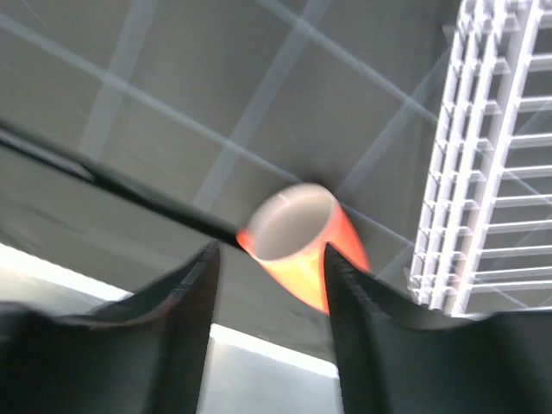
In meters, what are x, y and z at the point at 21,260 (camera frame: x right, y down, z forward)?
(-0.255, 0.053, 0.332)

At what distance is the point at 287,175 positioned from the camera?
12.06 inches

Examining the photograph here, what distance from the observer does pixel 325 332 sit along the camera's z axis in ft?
1.334

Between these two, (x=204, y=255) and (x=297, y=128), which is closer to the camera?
(x=204, y=255)

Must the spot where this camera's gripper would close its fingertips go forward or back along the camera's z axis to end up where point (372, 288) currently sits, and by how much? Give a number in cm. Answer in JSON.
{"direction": "back", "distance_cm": 5.6}

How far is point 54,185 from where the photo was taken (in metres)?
0.297

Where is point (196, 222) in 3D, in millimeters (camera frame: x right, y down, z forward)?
(-79, 16, 329)

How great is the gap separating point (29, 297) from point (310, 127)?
34.3 cm

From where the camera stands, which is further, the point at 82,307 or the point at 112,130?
the point at 82,307

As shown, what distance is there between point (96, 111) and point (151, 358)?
26.1 cm

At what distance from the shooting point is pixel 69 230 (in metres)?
0.319

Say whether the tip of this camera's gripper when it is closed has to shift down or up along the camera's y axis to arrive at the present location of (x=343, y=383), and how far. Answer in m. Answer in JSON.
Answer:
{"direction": "down", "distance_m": 0.035}

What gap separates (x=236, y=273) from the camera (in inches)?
14.02

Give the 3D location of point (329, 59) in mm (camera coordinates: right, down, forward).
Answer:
(41, -114, 260)

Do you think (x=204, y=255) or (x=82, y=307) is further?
(x=82, y=307)

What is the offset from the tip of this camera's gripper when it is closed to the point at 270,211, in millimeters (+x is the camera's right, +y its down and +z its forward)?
(-4, -13, 161)

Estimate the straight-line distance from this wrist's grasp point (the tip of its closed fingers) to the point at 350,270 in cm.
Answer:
4.8

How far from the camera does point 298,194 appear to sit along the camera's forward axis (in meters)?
0.305

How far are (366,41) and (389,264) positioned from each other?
0.223 m

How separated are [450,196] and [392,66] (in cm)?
14.1

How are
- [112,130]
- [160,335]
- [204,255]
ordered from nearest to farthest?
[160,335], [204,255], [112,130]

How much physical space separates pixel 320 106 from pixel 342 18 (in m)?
0.065

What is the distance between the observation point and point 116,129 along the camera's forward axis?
279 mm

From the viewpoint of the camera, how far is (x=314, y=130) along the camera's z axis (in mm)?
287

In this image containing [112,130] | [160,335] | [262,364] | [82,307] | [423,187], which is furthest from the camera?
[262,364]

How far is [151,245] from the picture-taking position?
333mm

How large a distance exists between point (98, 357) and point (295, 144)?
256 mm
